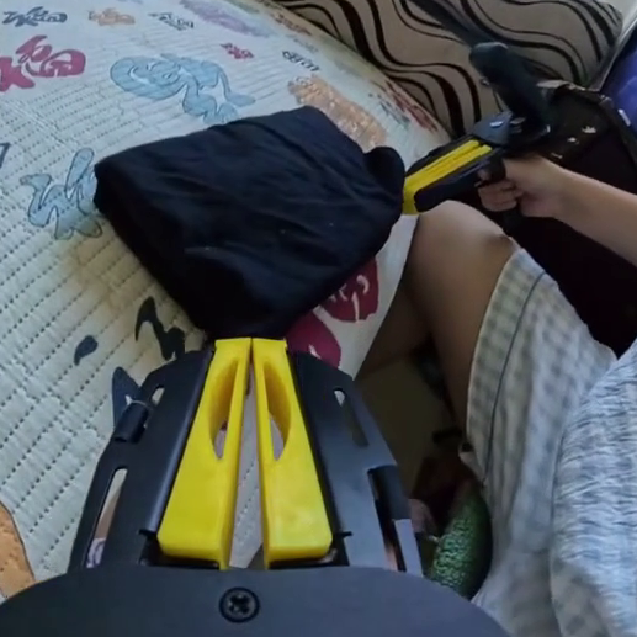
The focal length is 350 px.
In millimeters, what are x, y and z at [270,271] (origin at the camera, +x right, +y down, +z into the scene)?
(-28, -28, 202)

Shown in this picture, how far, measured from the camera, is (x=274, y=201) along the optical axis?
0.718 ft

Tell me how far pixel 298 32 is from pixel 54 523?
894 millimetres

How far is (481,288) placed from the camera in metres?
0.372

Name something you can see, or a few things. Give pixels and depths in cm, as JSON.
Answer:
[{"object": "black t-shirt", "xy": [245, 206], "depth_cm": 20.6}]

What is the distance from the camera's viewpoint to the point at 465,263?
39.7 centimetres

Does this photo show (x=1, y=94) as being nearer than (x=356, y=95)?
Yes

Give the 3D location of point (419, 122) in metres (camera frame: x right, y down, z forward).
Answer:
(0.234, -0.419, 0.679)

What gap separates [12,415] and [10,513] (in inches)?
1.95

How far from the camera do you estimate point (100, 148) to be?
20.8 cm

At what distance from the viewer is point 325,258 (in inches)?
8.97

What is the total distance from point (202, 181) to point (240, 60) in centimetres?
32.0

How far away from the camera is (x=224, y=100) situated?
1.048 feet

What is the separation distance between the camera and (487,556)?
10.50 inches

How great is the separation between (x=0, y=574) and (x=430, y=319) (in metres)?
0.469

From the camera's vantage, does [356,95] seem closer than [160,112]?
No

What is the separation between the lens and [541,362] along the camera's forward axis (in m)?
0.293

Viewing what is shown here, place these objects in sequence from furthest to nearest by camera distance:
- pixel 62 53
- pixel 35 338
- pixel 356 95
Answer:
pixel 356 95
pixel 62 53
pixel 35 338
